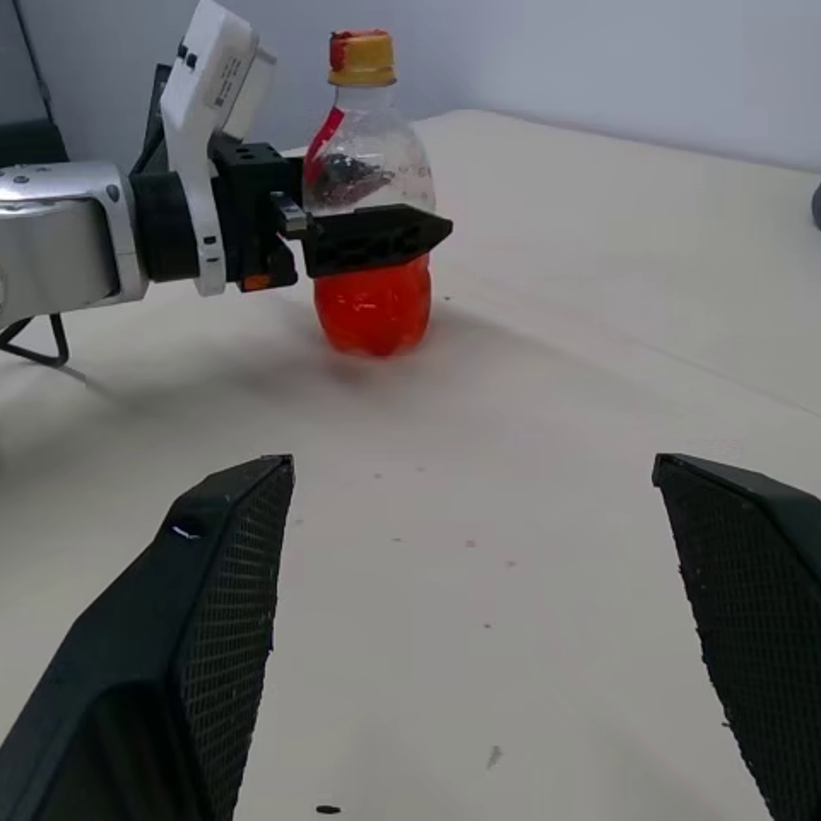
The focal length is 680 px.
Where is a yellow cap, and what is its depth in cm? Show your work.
Pixel: (363, 55)
Edges: (330, 58), (394, 58)
Apparent span = 394 - 330 = 64 px
Real span ≈ 2.8 cm
Distance = focal length × real span / apparent span = 680 × 2.8 / 64 = 29.7 cm
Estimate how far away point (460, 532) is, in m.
0.272
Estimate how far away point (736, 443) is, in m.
0.307
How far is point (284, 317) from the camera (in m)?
0.429
